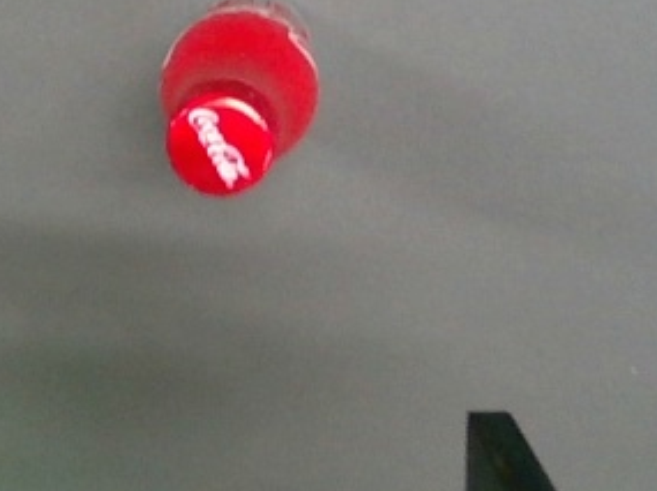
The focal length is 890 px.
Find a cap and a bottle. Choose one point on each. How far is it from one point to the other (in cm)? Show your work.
Cap: at (222, 137), depth: about 20.7 cm
Bottle: at (236, 88), depth: about 21.6 cm
Offset across the image: about 1.2 cm
Depth offset = 21.6 - 20.7 = 0.9 cm
Total distance = sqrt(offset across the image^2 + depth offset^2) = sqrt(1.2^2 + 0.9^2) = 1.5 cm
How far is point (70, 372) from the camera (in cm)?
42.6
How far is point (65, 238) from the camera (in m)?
0.412
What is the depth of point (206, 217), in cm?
40.9
